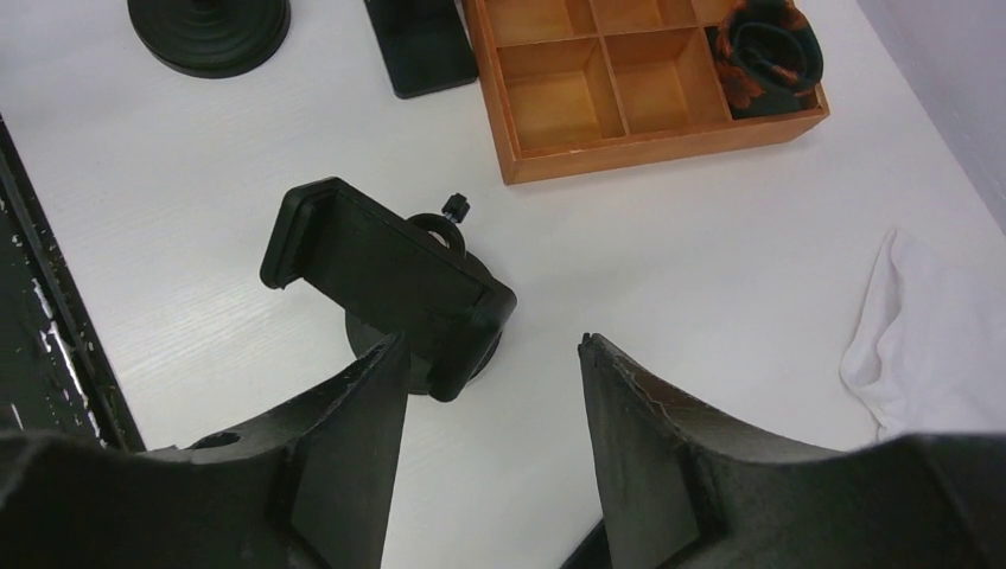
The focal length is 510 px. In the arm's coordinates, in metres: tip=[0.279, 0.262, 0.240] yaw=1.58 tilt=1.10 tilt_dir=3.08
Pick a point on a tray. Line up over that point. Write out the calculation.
Tray: pixel (617, 145)
Where the gripper would land: (495, 343)
Error right in the picture ~ 0.114 m
Error up in the picture ~ 0.163 m
Picture right, in the arm's axes = (cos(yaw), sin(yaw)) = (cos(1.58), sin(1.58)) = (-0.009, 1.000)
Picture up, in the arm's axes = (-sin(yaw), cos(yaw)) = (-1.000, -0.009)
Move = error right * picture right + error up * picture up = 0.114 * (-0.009, 1.000) + 0.163 * (-1.000, -0.009) = (-0.164, 0.113) m
Target = tip + move = (0.279, 0.262) + (-0.164, 0.113) = (0.115, 0.375) m
Length of the move = sqrt((-0.164)**2 + 0.113**2) = 0.199 m
Lined up before the move (within 0.02 m)? 0.199 >= 0.02, so no
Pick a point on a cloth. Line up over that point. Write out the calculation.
Cloth: pixel (925, 332)
Where the gripper would land: (495, 343)
Error right in the picture ~ 0.390 m
Error up in the picture ~ 0.036 m
Picture right, in the arm's axes = (cos(yaw), sin(yaw)) = (cos(1.58), sin(1.58)) = (-0.009, 1.000)
Picture up, in the arm's axes = (-sin(yaw), cos(yaw)) = (-1.000, -0.009)
Move = error right * picture right + error up * picture up = 0.390 * (-0.009, 1.000) + 0.036 * (-1.000, -0.009) = (-0.040, 0.390) m
Target = tip + move = (0.279, 0.262) + (-0.040, 0.390) = (0.239, 0.652) m
Length of the move = sqrt((-0.040)**2 + 0.390**2) = 0.392 m
Lined up before the move (within 0.02 m)? 0.392 >= 0.02, so no
